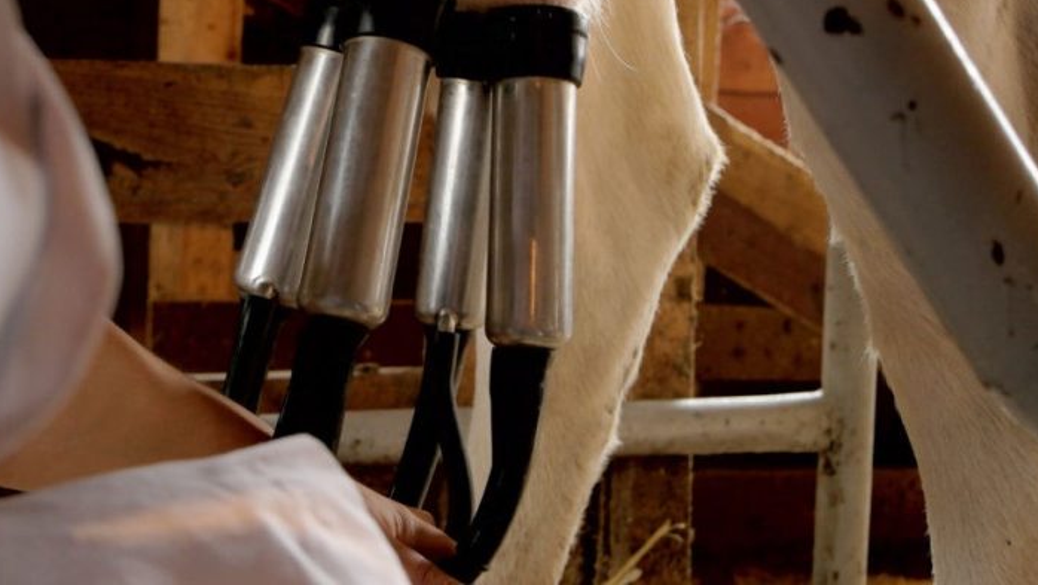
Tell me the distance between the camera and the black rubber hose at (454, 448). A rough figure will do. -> 0.89 meters.
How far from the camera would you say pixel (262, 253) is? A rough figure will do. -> 0.91 meters.
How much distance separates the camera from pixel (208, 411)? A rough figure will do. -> 0.80 meters.
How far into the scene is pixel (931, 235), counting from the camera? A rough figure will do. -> 0.56 meters.
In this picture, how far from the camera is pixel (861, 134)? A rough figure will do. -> 0.55 meters.
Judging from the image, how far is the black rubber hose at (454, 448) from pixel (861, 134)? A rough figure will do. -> 0.38 meters.
